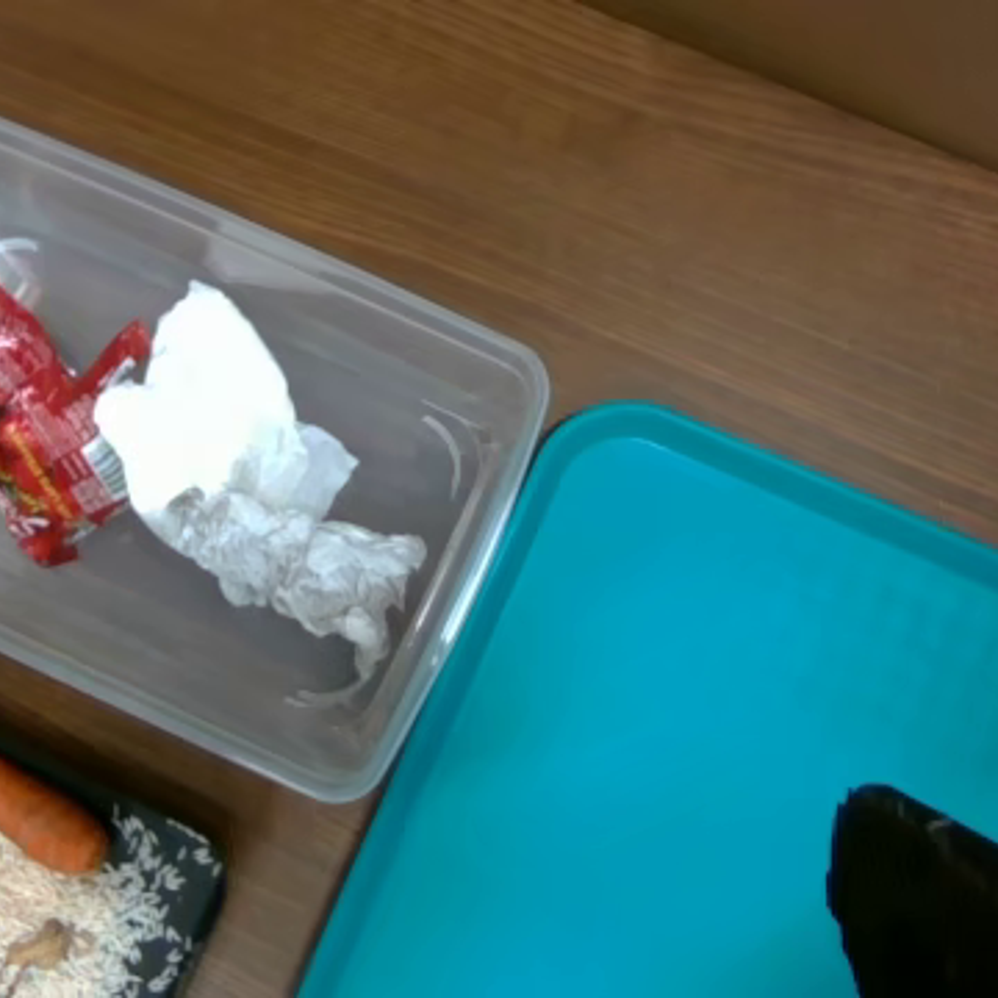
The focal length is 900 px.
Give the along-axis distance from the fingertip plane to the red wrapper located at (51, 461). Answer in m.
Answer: Something like 0.304 m.
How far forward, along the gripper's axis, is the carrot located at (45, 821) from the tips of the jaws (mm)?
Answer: About 224 mm.
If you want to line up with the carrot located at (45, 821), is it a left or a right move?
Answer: It's left for the carrot located at (45, 821).
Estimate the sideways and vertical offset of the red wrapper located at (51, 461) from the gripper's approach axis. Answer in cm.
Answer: Go 16.3 cm left and 9.1 cm down.
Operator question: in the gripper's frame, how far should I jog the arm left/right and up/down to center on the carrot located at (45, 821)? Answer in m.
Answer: Move the gripper 0.161 m left and 0.231 m down.
